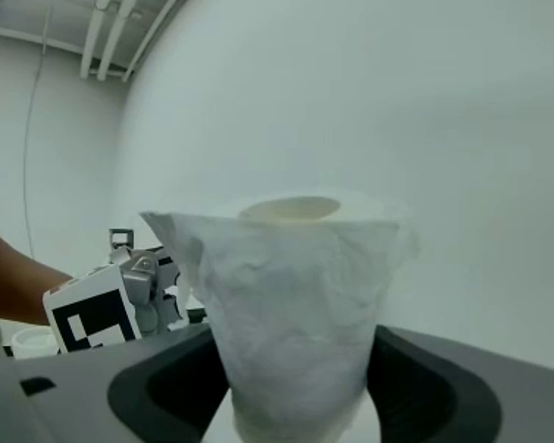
1. Is the point at (234,21) in front of the point at (152,308), as seen from the camera?
[A] No
[B] Yes
A
2. Of the two, the point at (231,94) and the point at (127,232), which one is farther back?
[A] the point at (231,94)
[B] the point at (127,232)
B
3. Does the point at (412,24) sit beyond the 21 inches mark from the camera?
[A] No
[B] Yes
A
4. which one closer to camera, the point at (231,41) or the point at (113,214)?
[A] the point at (231,41)
[B] the point at (113,214)
A
